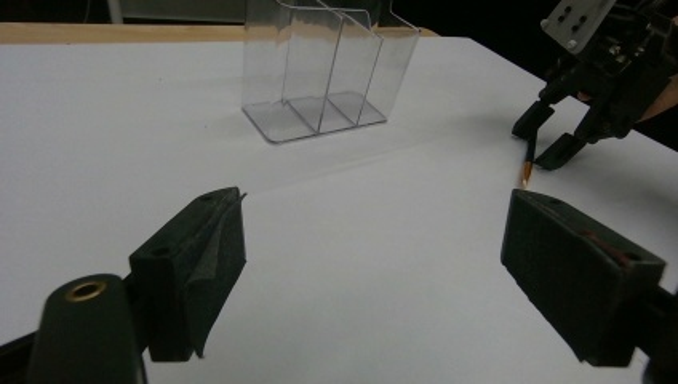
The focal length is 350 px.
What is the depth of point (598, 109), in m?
0.289
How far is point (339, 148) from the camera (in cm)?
28.3
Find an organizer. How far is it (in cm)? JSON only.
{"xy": [330, 47], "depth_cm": 23.3}
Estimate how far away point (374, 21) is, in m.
0.303
